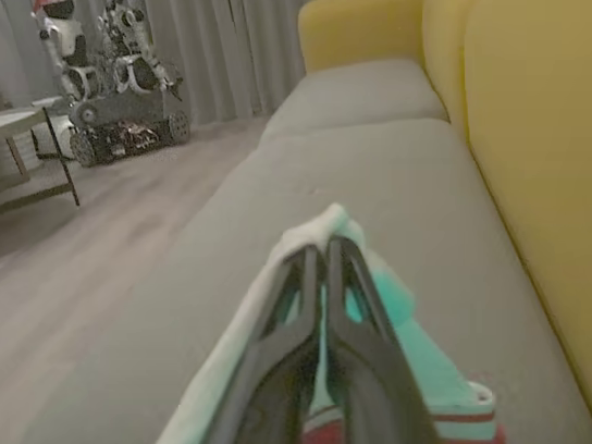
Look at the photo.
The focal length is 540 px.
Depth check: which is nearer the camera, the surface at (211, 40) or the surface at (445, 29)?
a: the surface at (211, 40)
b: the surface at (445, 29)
b
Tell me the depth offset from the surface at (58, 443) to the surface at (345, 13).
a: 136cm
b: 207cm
b
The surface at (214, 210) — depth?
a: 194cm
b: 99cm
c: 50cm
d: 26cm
b
